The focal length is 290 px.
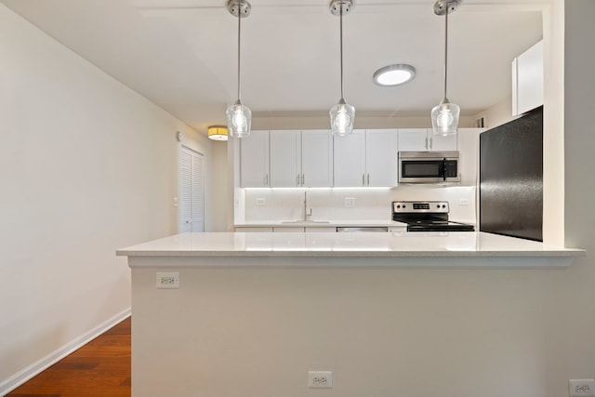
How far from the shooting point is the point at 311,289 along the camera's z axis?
146cm

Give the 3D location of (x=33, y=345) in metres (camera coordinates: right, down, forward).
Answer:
(-1.87, 1.04, 2.02)

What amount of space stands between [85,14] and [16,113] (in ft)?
2.67

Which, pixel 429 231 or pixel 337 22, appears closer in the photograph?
pixel 337 22

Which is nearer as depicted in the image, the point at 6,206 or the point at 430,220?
the point at 6,206

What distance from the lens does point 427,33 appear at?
2.08 meters

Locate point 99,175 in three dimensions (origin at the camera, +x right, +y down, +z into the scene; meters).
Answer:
(-1.86, -0.22, 2.68)

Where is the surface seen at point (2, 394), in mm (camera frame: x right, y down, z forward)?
(-1875, 1246, 1812)

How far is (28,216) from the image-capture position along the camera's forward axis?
199cm

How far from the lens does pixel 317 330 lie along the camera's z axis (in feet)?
4.78

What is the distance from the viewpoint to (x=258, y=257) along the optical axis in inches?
56.6

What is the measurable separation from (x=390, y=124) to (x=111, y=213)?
376cm

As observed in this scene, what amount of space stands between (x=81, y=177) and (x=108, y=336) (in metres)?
1.47

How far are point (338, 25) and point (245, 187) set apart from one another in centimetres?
242

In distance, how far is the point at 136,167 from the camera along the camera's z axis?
3.26 m

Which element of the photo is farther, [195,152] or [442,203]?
[195,152]

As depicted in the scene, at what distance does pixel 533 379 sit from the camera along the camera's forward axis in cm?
141

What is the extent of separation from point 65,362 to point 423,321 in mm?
2625

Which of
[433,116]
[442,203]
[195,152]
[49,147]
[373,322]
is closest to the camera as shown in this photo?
[373,322]

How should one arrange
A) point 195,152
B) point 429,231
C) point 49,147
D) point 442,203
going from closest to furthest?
point 49,147 < point 429,231 < point 442,203 < point 195,152

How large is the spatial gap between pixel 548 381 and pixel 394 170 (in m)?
2.79

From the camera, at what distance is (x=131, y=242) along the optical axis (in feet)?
10.3

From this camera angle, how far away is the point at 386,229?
12.0ft
